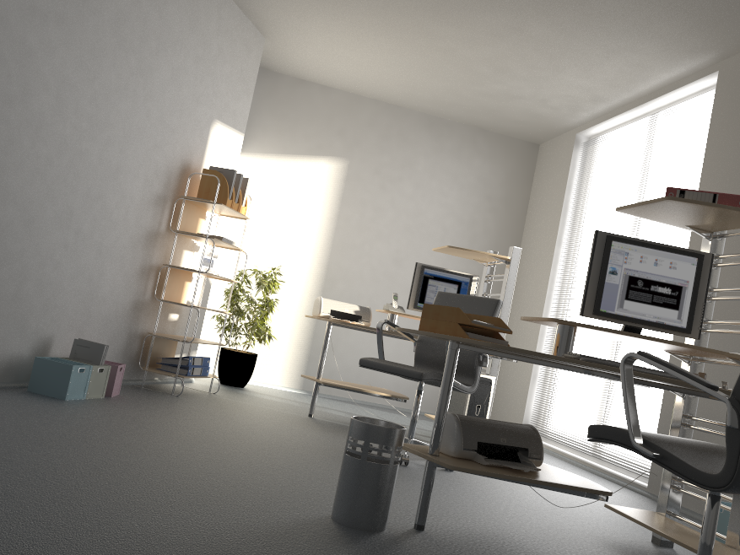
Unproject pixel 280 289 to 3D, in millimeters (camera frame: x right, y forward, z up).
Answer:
(-860, 7210, -118)

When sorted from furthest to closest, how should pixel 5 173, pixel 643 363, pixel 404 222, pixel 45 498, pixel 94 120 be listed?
pixel 404 222 → pixel 643 363 → pixel 94 120 → pixel 5 173 → pixel 45 498

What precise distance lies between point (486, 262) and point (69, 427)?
3.73 metres

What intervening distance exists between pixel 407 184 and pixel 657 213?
14.3 ft

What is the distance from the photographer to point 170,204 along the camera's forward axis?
5.44 m

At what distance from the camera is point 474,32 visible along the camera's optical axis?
5469 millimetres

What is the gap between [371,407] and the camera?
7154 millimetres

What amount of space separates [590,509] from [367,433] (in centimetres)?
188

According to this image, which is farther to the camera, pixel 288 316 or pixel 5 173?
pixel 288 316

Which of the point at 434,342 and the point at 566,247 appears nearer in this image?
the point at 434,342

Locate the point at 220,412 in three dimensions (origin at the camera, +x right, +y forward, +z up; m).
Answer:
(-0.96, 4.79, -0.87)

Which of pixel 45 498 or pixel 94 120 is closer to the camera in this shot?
pixel 45 498

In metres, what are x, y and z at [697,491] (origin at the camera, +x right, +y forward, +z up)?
(1.95, 4.44, -1.28)

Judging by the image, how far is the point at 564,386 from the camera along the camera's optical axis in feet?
21.8

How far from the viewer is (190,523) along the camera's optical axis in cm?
230

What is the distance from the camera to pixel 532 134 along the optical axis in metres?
7.57

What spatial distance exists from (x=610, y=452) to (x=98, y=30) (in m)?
4.59

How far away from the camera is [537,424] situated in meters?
6.73

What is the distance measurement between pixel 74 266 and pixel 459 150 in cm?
432

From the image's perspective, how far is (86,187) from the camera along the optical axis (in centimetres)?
449

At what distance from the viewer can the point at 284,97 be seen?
287 inches

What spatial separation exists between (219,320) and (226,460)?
10.7 feet

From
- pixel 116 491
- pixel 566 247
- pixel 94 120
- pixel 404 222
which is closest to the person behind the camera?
pixel 116 491
